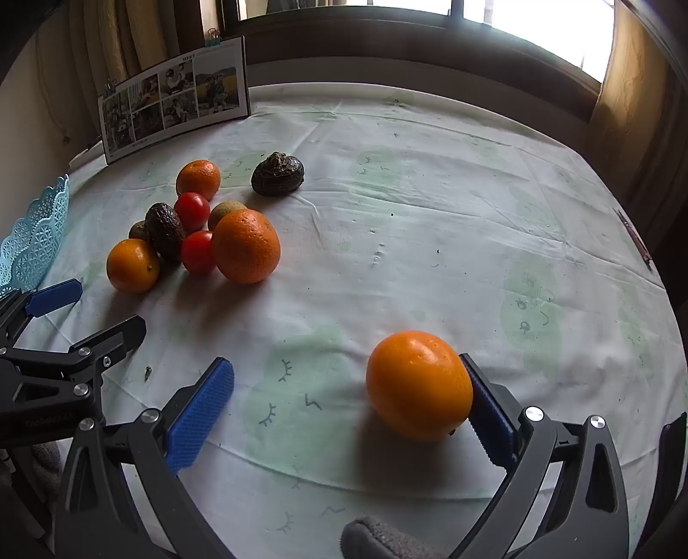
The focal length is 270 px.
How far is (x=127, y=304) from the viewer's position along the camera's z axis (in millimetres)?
132

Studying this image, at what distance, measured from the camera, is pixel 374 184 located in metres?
0.194

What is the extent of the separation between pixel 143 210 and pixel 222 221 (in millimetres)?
149

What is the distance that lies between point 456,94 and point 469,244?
60.4cm

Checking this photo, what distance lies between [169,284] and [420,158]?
0.233 m

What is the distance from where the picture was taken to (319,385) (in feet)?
0.352

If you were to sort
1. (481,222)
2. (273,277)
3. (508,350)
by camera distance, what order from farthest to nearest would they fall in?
1. (481,222)
2. (273,277)
3. (508,350)

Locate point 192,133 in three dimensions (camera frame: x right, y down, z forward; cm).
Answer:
(-22.3, -22.4, 30.2)

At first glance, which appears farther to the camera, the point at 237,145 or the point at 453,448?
the point at 237,145

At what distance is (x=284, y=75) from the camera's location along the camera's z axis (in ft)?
1.792

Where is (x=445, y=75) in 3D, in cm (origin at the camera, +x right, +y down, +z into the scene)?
(25.6, -51.8, 46.6)

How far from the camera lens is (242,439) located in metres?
0.092

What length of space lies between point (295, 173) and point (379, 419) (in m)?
0.167

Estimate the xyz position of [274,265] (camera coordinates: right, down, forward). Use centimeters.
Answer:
(-3.5, -1.0, 13.1)

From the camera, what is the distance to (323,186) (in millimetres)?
193

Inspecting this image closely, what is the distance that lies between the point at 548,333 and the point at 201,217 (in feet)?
0.763

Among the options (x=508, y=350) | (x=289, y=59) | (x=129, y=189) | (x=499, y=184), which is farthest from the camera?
(x=289, y=59)

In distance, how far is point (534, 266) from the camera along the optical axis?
5.70 inches

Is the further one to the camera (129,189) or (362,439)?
(129,189)

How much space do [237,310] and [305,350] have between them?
44mm

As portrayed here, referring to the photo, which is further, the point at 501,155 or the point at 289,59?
the point at 289,59

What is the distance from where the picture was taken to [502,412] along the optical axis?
6.6 centimetres

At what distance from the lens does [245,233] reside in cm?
11.8
